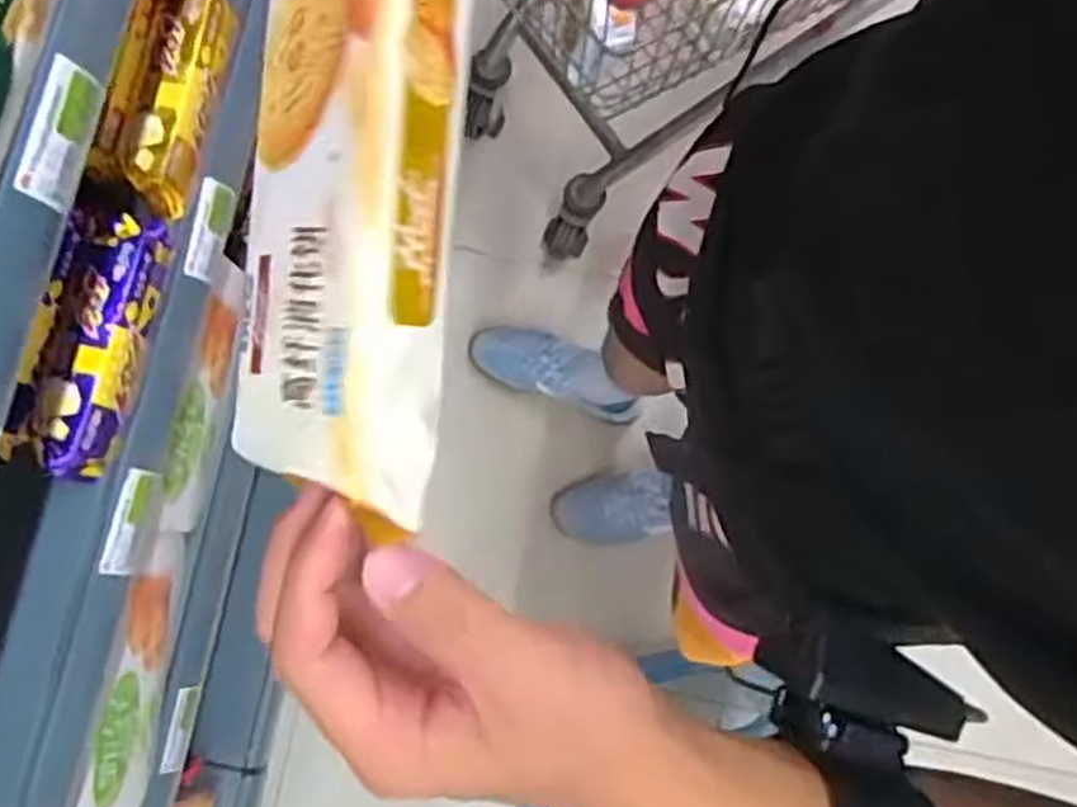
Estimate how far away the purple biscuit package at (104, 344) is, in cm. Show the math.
Opposite edges: (136, 207), (61, 480)
Physical span ≈ 20.7 cm
Span in the image = √((136 - 61)² + (480 - 207)²) = 283 px
Focal length ≈ 920 px
Distance from the camera = focal length · physical span / span in the image = 920 · 20.7 / 283 = 67.3 cm
